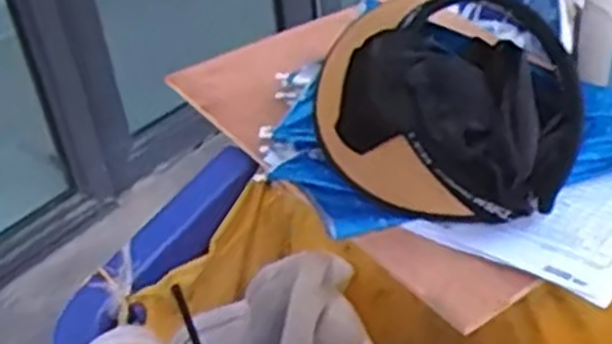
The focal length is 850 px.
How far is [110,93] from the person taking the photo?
6.607ft

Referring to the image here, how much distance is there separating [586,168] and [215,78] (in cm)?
36.2

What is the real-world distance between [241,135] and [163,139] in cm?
136.8

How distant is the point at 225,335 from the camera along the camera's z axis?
76.8 cm

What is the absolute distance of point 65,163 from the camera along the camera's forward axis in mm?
2022

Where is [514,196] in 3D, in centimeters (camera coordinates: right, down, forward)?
(14.0, 1.6, 56.0)

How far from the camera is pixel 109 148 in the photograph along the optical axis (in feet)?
6.671

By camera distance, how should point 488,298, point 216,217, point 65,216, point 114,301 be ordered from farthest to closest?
1. point 65,216
2. point 216,217
3. point 114,301
4. point 488,298

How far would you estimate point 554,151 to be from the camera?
58.3 centimetres

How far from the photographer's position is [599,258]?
560 mm

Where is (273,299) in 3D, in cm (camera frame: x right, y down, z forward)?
(-3.0, 12.1, 80.8)

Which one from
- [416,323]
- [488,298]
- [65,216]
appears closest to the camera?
[488,298]

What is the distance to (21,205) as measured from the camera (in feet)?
6.450

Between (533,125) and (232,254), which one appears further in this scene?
(232,254)

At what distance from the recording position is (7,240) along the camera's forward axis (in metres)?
1.816

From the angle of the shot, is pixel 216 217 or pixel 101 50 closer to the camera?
pixel 216 217

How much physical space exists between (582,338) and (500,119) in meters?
0.216

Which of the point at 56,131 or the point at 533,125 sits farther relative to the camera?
the point at 56,131

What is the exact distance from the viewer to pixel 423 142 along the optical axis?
1.888 feet

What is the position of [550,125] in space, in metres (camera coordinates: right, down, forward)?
(0.173, -0.033, 0.588)

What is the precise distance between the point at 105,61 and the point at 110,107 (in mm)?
111

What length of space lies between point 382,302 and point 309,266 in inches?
3.04

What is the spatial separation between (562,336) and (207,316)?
301 mm
